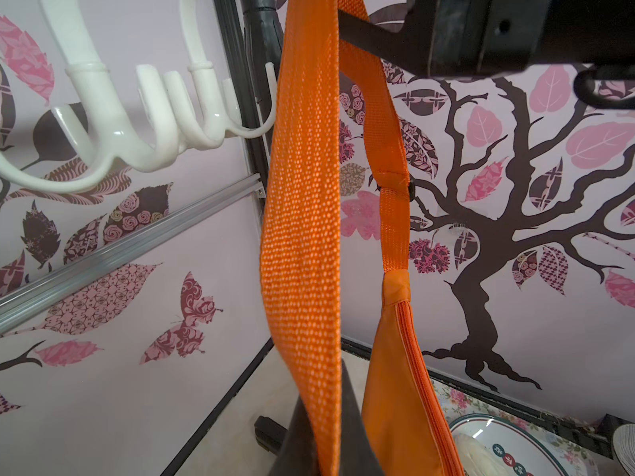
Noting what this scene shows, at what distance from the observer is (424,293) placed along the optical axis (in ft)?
2.009

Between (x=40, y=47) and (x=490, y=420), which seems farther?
(x=490, y=420)

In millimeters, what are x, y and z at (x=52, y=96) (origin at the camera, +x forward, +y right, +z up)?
(338, -337, 169)

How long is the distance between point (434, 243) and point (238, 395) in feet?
1.807

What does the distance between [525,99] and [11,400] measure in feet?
2.678

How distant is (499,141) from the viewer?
16.53 inches

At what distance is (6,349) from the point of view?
1.163 ft

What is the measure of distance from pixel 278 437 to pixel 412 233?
18.31 inches

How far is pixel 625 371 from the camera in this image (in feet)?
1.542

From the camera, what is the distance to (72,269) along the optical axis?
0.376m

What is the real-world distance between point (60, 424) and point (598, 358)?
0.906 metres

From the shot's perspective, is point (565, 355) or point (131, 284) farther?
point (565, 355)

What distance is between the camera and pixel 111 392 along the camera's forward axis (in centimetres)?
47.1

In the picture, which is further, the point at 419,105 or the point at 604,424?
the point at 604,424

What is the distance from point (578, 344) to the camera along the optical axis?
0.491 metres

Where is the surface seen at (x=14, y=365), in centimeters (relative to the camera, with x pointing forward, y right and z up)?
(36.3, -40.1, -15.7)

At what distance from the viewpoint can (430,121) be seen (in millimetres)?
460
